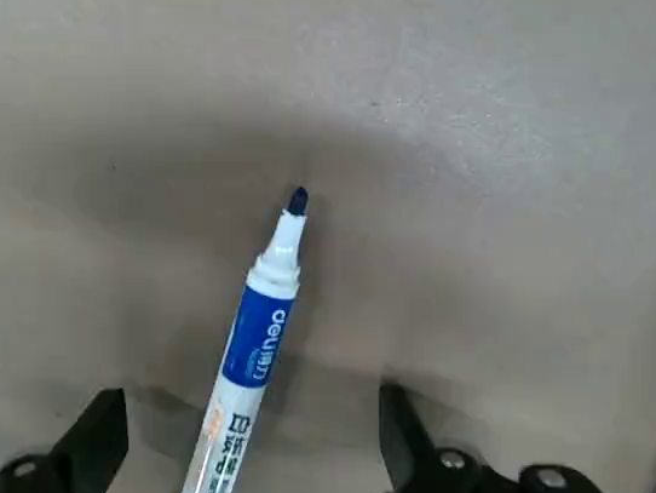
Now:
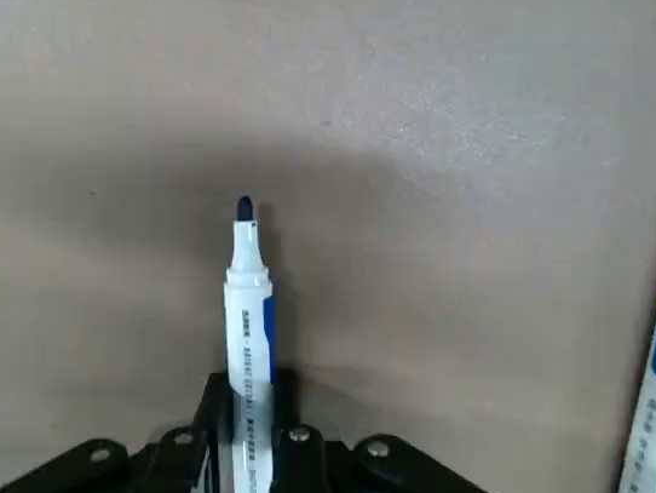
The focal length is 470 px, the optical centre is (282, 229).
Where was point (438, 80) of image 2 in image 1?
[500, 63]
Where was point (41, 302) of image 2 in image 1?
[51, 285]
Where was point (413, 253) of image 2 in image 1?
[459, 251]
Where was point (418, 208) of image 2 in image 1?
[467, 203]
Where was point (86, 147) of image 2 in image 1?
[107, 118]
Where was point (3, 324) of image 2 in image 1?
[8, 306]
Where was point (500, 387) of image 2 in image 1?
[541, 396]
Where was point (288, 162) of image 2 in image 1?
[330, 146]
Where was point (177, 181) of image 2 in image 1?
[206, 160]
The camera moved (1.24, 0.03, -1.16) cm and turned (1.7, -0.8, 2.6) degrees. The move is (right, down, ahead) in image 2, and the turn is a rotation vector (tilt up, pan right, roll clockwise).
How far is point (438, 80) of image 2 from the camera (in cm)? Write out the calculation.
Match in image 1: (500, 63)
Lens distortion: small
With the camera's turn undone = (500, 63) rotated by (-1.7, 0.8, -2.6) degrees = (498, 68)
Parallax in x = 498 - 438 = 60 px
Pixels from centre = 498 - 282 = 216 px
Depth = (focal length * move right - pixels from centre * move ahead) / parallax = (470 * 1.24 - 216 * (-1.16)) / 60 = (582.8 - (-250.56)) / 60 = 833.36 / 60 = 13.9 cm
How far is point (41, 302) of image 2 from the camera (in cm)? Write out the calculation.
Match in image 1: (51, 285)
Lens distortion: small
With the camera's turn undone = (51, 285) rotated by (-1.7, 0.8, -2.6) degrees = (61, 309)
Parallax in x = 61 - 41 = 20 px
Pixels from centre = 61 - 282 = -221 px
Depth = (focal length * move right - pixels from centre * move ahead) / parallax = (470 * 1.24 - (-221) * (-1.16)) / 20 = (582.8 - 256.36) / 20 = 326.44 / 20 = 16.3 cm
